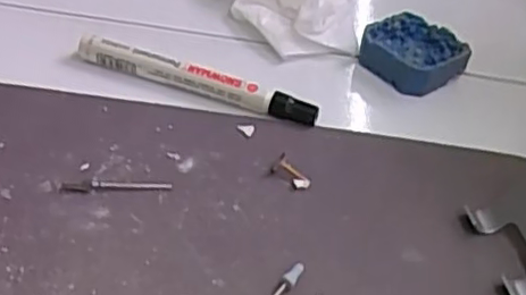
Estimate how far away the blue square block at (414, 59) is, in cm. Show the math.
Opposite edges: (370, 23), (450, 80)
True span ~ 6.3 cm
Span in pixels = sqrt((450 - 370)**2 + (80 - 23)**2) = 98 px
Focal length ~ 690 px
Distance from the camera = focal length * true span / span in pixels = 690 * 6.3 / 98 = 44.4 cm
